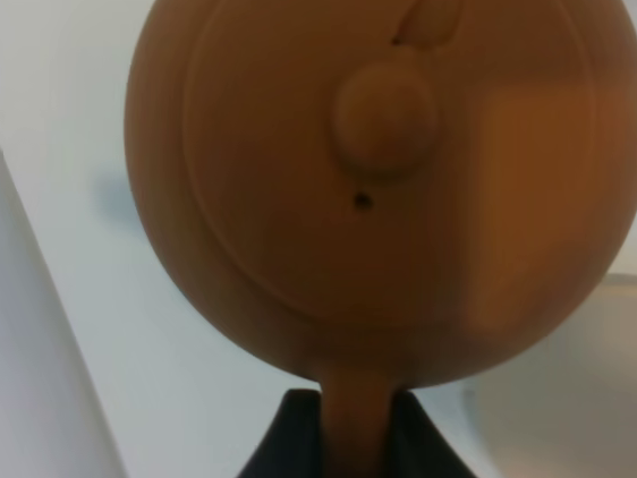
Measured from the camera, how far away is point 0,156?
0.354m

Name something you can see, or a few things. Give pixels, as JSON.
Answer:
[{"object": "teapot", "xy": [387, 178]}]

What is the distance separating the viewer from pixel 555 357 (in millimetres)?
261

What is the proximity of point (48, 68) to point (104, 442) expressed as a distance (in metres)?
0.219

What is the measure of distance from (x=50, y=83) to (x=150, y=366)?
0.151 meters

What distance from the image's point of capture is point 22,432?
0.396 meters

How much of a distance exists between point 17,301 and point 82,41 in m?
0.160

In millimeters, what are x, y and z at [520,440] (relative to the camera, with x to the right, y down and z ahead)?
(83, 83, 284)

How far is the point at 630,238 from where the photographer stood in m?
0.236

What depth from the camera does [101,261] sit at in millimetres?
354

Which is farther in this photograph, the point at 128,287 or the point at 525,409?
the point at 128,287

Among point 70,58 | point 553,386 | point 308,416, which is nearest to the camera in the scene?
point 308,416

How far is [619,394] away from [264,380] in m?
0.160

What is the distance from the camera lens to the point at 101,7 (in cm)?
29.5

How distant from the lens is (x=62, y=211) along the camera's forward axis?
35.2 cm

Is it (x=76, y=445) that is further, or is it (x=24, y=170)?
(x=76, y=445)

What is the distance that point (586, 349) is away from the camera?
0.255m

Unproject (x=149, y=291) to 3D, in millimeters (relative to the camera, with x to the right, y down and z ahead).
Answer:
(-85, 26, 348)
